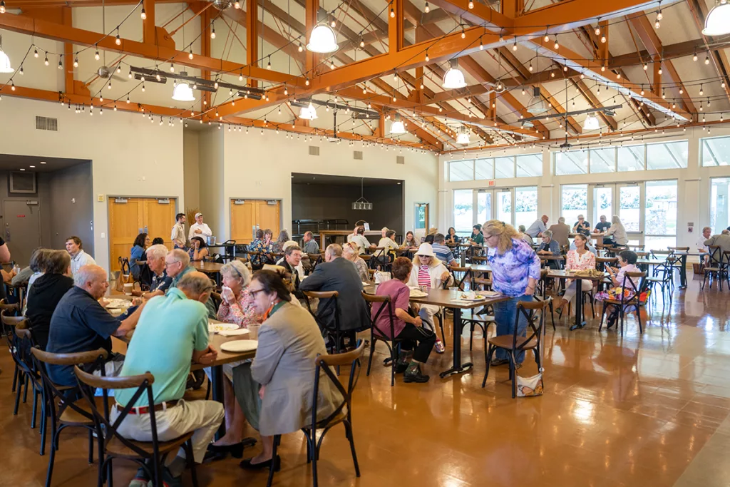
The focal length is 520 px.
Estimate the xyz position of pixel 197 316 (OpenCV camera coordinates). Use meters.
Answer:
(-0.82, 0.36, 2.53)

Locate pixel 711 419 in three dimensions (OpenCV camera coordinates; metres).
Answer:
(2.52, 1.28, 3.75)

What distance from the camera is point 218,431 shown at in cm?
326

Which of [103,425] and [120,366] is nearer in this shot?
[103,425]

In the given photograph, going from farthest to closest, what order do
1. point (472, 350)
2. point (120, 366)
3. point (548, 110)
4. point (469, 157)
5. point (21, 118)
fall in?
point (469, 157) → point (548, 110) → point (21, 118) → point (472, 350) → point (120, 366)

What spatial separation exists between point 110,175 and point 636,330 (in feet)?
35.4

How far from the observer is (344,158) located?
16.1m

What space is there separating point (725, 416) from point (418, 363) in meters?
2.37

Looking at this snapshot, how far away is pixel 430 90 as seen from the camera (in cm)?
1504

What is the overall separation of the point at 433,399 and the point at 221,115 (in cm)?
1015

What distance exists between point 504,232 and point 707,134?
39.1 ft

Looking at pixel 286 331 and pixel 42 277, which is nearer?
pixel 286 331

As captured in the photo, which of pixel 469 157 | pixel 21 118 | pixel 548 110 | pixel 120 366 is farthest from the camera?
pixel 469 157

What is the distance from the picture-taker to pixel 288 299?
281 centimetres

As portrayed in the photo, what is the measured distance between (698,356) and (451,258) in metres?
3.86

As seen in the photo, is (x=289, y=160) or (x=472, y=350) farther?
(x=289, y=160)

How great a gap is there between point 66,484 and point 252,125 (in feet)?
38.7

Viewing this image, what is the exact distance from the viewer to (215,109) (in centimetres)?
1264

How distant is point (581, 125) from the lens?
51.5ft

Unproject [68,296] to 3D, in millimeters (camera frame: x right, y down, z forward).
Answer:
(-1762, 317, 3064)

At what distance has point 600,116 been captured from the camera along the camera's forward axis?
48.5ft

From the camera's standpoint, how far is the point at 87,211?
11.6 metres

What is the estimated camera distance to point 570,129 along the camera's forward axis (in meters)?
15.6
